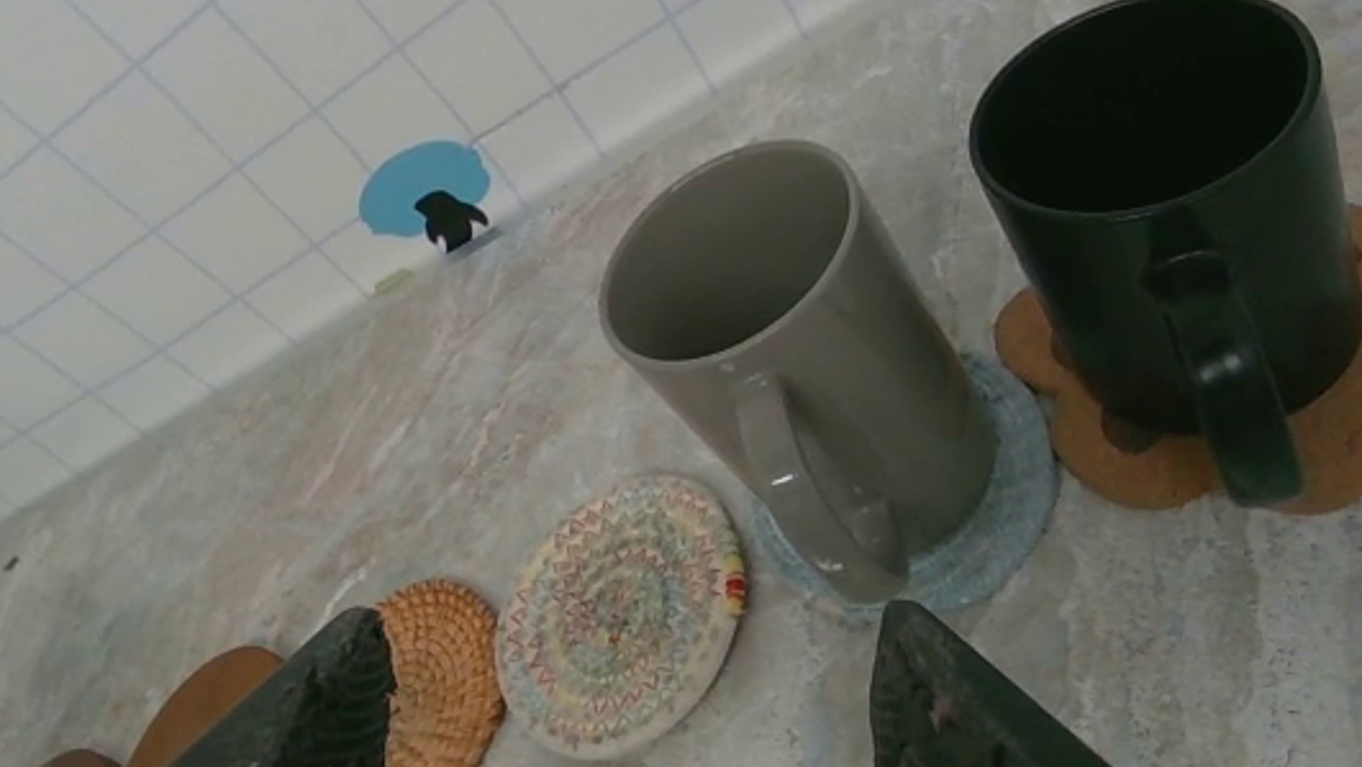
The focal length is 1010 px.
In a frame centered on the black mug at column 1155, row 139 with image x pointing right, is the x coordinate of the grey mug at column 809, row 370 positive or negative?
negative
If paint floods the photo upward from the bottom, does the grey mug at column 809, row 370 stay clear of it longer than the black mug at column 1155, row 139?
no
If a curtain were drawn across the photo starting from the right edge, would the black mug at column 1155, row 139 be hidden before the centre is?
yes
